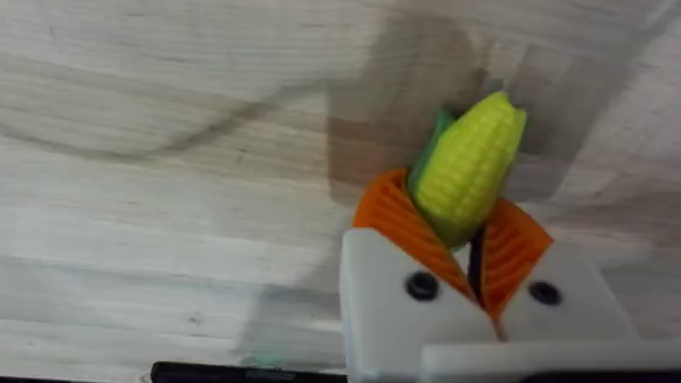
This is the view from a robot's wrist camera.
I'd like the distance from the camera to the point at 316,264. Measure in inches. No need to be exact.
around 9 in
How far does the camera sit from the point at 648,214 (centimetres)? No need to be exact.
around 20 cm
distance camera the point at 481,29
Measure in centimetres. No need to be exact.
around 14 cm
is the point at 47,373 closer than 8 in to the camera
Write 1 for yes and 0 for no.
0
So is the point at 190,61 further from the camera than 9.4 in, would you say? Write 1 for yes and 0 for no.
0
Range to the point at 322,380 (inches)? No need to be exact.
around 12 in
